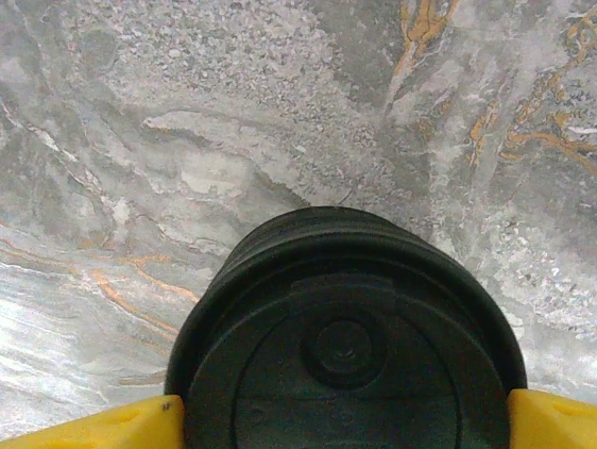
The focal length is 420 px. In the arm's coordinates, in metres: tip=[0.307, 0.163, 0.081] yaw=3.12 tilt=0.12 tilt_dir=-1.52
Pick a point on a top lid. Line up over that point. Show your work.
Top lid: pixel (345, 415)
Where the gripper would land: (346, 413)
Error right in the image ≈ 0.000 m
Error up in the image ≈ 0.007 m
Image right, in the arm's axes = (cos(yaw), sin(yaw)) = (cos(3.12), sin(3.12)) = (-1.000, 0.022)
Image up, in the arm's axes = (-sin(yaw), cos(yaw)) = (-0.022, -1.000)
Move = error right × image right + error up × image up = 0.000 × (-1.000, 0.022) + 0.007 × (-0.022, -1.000) = (0.000, -0.007) m
Target = tip + move = (0.307, 0.163) + (0.000, -0.007) = (0.307, 0.156) m
Length of the move = √(0.000² + (-0.007)²) = 0.007 m
Lined up to begin with (within 0.02 m)? 0.007 < 0.02, so yes
